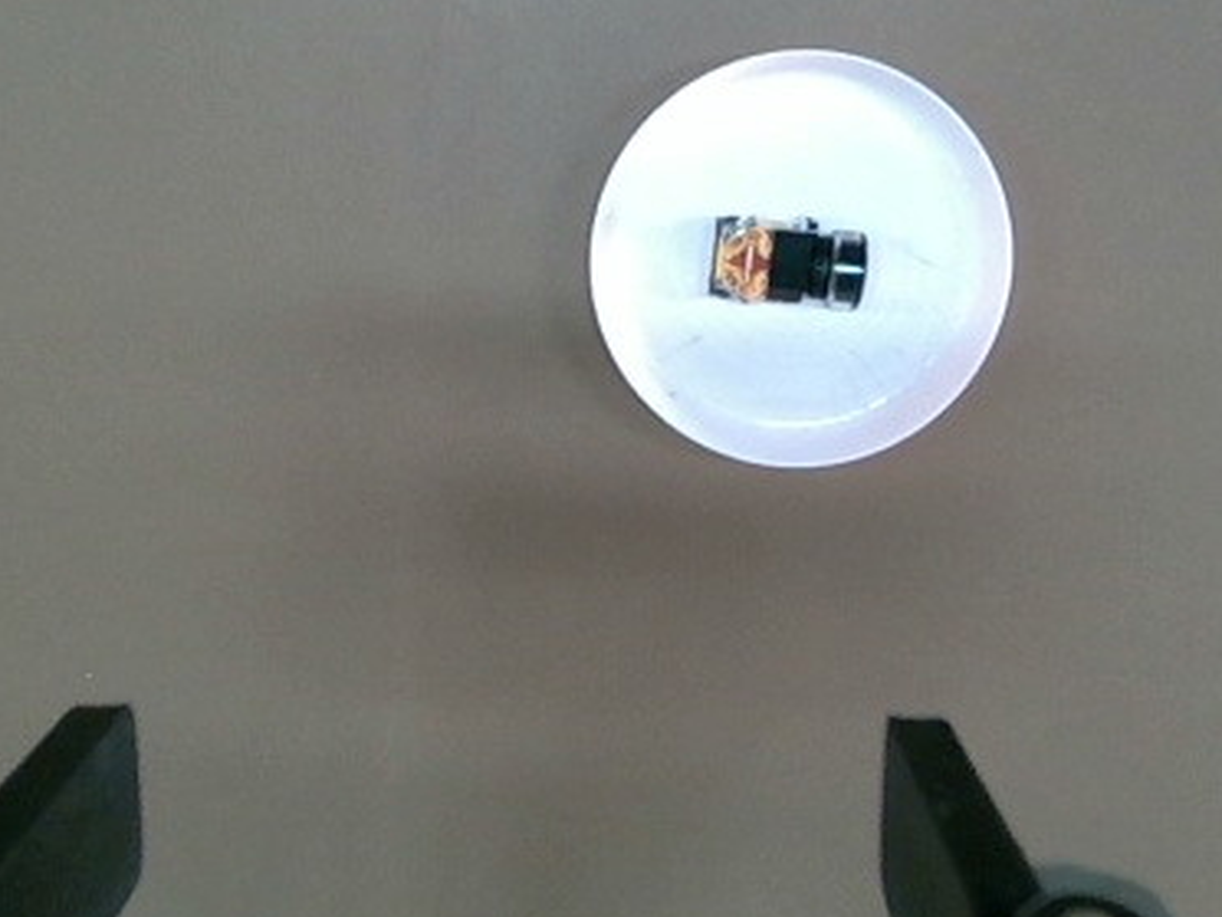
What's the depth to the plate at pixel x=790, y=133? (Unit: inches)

22.2 inches

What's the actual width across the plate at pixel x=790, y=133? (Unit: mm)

185 millimetres

